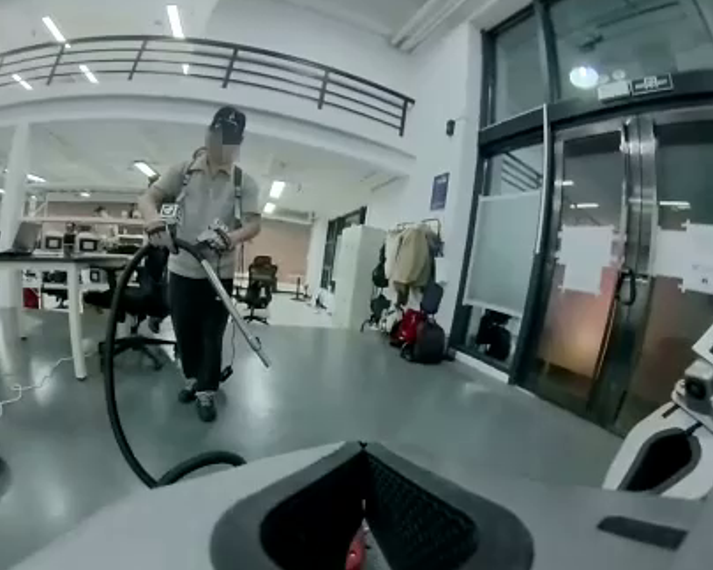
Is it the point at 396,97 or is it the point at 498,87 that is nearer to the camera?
the point at 498,87

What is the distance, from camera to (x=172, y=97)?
2470 millimetres

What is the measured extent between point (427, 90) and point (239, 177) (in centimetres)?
367.0

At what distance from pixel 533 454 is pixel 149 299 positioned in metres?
2.613

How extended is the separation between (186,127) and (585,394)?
5.001m

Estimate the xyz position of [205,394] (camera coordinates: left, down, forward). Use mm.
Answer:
(779, 548, 1189)

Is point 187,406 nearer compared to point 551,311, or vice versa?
point 187,406

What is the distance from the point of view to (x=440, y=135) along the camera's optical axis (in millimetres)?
3198

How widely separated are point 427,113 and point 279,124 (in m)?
2.060

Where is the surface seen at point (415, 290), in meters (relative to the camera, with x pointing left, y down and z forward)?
(-0.731, 0.060, 3.247)

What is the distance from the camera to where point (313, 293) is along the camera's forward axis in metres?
6.141

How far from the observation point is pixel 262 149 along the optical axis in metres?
3.546

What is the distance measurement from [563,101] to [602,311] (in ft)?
6.427

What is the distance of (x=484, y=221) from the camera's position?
2.881 meters

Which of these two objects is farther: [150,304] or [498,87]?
[498,87]

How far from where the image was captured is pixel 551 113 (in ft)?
6.598

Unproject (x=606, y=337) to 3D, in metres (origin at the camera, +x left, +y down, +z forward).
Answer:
(-1.909, 0.359, 1.556)

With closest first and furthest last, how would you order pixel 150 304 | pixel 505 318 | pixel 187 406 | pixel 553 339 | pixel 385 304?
pixel 187 406 → pixel 150 304 → pixel 553 339 → pixel 505 318 → pixel 385 304

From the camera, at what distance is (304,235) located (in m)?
6.503

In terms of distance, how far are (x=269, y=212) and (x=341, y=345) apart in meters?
4.392

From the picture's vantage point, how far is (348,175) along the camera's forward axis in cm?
455.2

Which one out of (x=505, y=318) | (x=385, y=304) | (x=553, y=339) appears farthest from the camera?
(x=385, y=304)

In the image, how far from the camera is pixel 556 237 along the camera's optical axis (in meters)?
2.051
